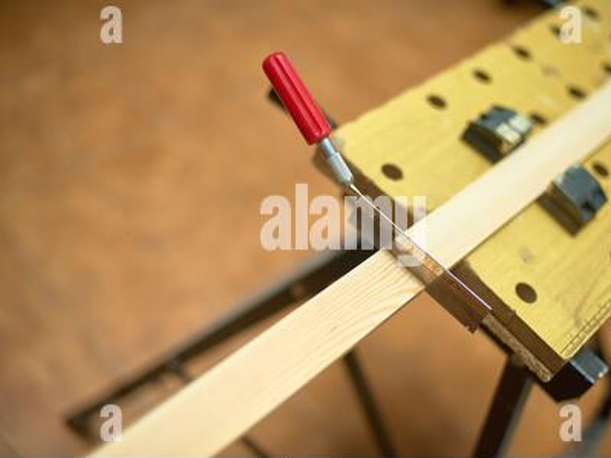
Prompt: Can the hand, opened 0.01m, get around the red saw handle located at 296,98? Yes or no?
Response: no

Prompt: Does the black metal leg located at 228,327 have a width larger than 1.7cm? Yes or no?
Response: yes

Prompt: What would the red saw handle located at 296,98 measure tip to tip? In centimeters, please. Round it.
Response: 9cm

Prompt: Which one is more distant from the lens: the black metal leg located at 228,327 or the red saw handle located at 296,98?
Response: the black metal leg

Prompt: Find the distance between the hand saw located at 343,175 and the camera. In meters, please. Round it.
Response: 0.93m

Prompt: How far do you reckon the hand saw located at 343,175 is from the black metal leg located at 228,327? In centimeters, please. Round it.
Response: 61cm

